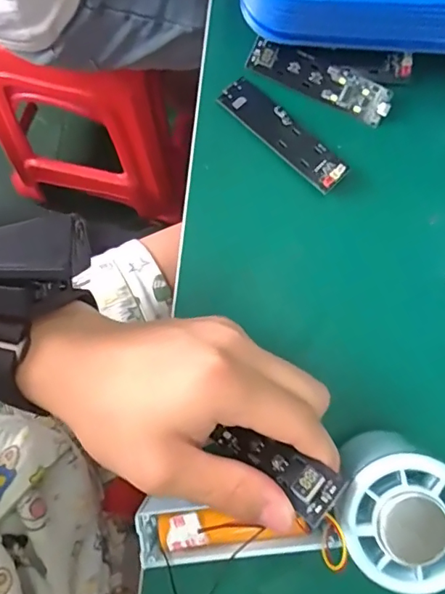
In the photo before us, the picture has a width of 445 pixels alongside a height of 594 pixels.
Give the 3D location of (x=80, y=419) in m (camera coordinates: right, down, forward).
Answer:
(-0.066, 0.057, 0.227)

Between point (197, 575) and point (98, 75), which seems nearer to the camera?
point (197, 575)

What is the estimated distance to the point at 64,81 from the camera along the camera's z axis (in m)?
0.668

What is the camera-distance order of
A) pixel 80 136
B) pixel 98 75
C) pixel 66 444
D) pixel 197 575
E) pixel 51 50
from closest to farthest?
1. pixel 197 575
2. pixel 66 444
3. pixel 51 50
4. pixel 98 75
5. pixel 80 136

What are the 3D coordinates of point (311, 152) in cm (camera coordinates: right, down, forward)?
(5.4, -8.8, 29.9)

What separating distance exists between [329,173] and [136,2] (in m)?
0.365

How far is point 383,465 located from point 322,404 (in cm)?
3.6

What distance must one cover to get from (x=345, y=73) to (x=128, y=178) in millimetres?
645

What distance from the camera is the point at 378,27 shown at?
27.7cm

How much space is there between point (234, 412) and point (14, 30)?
0.516m

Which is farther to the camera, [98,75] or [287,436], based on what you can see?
[98,75]

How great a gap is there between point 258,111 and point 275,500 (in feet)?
0.733

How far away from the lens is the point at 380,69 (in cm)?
31.0

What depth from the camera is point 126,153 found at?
0.828 metres

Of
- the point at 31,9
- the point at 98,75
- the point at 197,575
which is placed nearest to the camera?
the point at 197,575

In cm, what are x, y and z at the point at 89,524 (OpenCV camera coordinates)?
(-11.1, 18.9, 41.1)

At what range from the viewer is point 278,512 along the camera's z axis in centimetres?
20.7

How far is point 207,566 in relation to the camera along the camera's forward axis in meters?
0.233

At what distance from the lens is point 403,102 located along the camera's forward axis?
30.8 centimetres

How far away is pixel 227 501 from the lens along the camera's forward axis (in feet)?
0.675

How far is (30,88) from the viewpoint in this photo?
2.245 feet

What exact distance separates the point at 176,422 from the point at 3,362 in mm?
92

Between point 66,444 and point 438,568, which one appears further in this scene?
point 66,444
